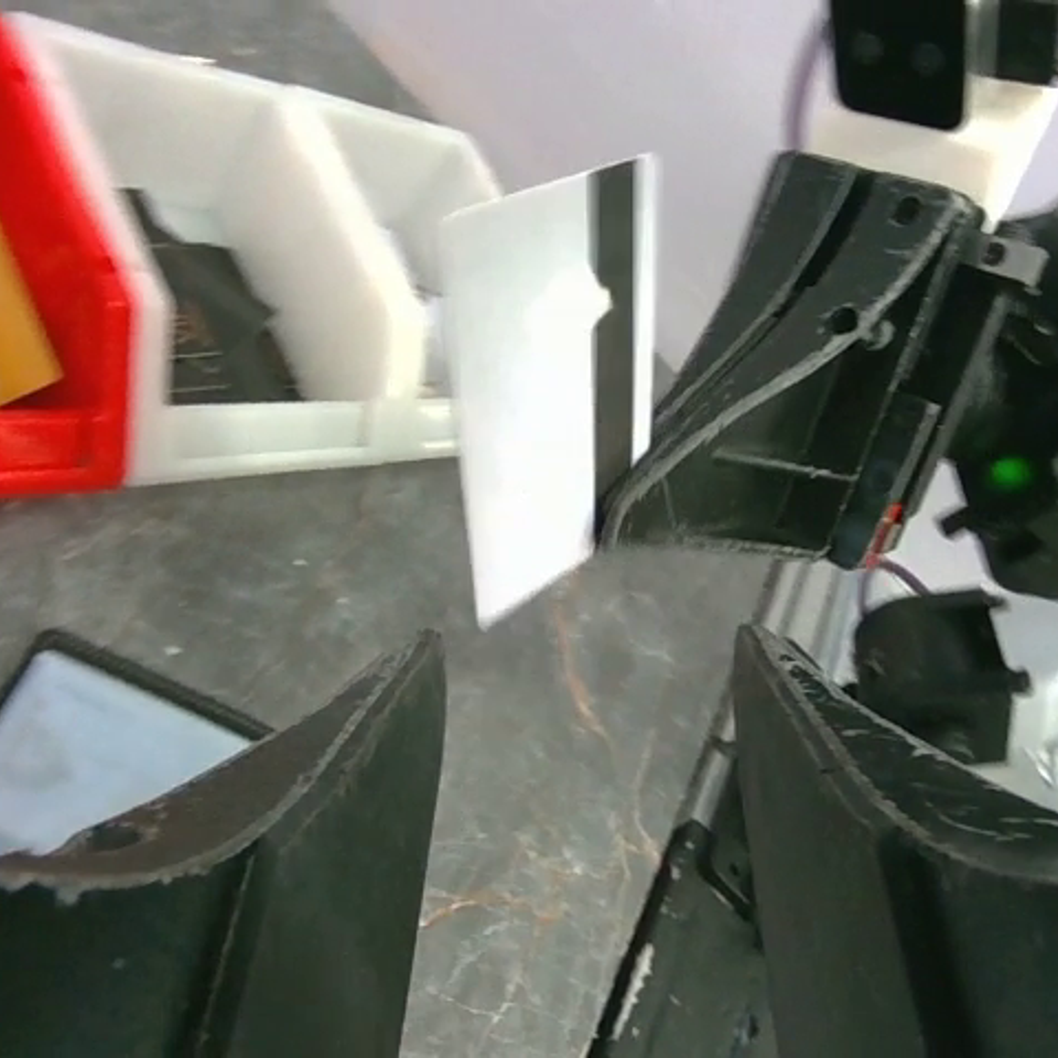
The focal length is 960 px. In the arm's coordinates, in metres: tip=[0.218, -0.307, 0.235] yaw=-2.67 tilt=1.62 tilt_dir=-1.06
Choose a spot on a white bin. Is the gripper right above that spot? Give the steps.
White bin: pixel (289, 175)
Spot straight below the gripper: (129, 1011)
Offset right in the picture ≈ -0.059 m (measured in the arm's xy plane; from this camera angle, the point appears right of the landing spot)
Offset up in the picture ≈ 0.333 m
Picture right, in the arm's axes = (cos(yaw), sin(yaw)) = (cos(-2.67), sin(-2.67)) = (-0.891, -0.454)
Picture up, in the arm's axes = (-sin(yaw), cos(yaw)) = (0.454, -0.891)
Move = offset right × picture right + offset up × picture up = -0.059 × (-0.891, -0.454) + 0.333 × (0.454, -0.891) = (0.204, -0.270) m
Target = tip + move = (0.218, -0.307) + (0.204, -0.270) = (0.422, -0.577) m
Distance to move = √(0.204² + (-0.270)²) = 0.338 m
Lined up (within 0.02 m)? 0.338 ≥ 0.02, so no
